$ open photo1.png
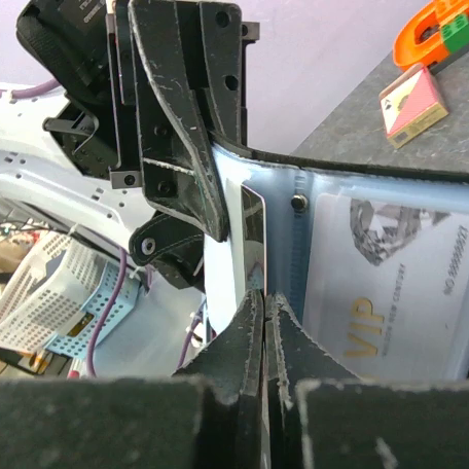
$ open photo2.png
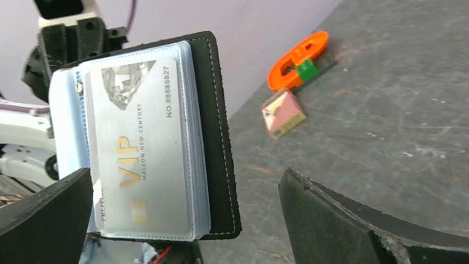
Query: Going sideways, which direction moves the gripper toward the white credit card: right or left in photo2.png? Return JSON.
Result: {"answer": "left"}
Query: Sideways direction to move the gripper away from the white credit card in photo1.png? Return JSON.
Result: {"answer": "left"}
